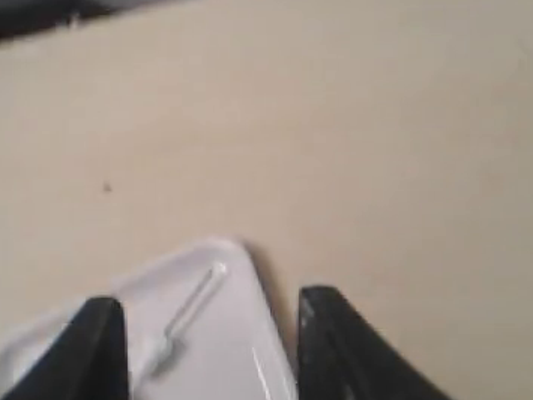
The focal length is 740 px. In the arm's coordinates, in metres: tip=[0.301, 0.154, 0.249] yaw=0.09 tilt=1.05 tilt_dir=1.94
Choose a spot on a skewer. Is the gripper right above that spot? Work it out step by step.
Skewer: pixel (194, 300)
Going straight down, the gripper lands: below the image
Gap right in the image ≈ -0.131 m
Gap up in the image ≈ 0.148 m
Image right, in the arm's axes = (cos(yaw), sin(yaw)) = (cos(0.09), sin(0.09)) = (0.996, 0.090)
Image up, in the arm's axes = (-sin(yaw), cos(yaw)) = (-0.090, 0.996)
Move = gap right × image right + gap up × image up = -0.131 × (0.996, 0.090) + 0.148 × (-0.090, 0.996) = (-0.144, 0.136) m
Target = tip + move = (0.301, 0.154) + (-0.144, 0.136) = (0.157, 0.290) m
Distance to move = √((-0.144)² + 0.136²) = 0.198 m
Lined up (within 0.02 m)? 0.198 ≥ 0.02, so no
